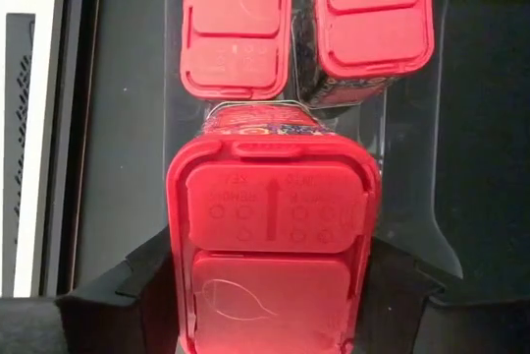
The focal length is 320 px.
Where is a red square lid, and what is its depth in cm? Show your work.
Location: (237, 30)
Edges: (182, 49), (289, 49)
Size in the image = 289 - 182 = 107 px
Actual size ≈ 4.5 cm
Depth = focal length * actual size / size in the image = 320 * 4.5 / 107 = 13.5 cm
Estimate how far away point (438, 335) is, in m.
0.056
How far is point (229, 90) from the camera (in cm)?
13.3
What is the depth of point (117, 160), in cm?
23.7
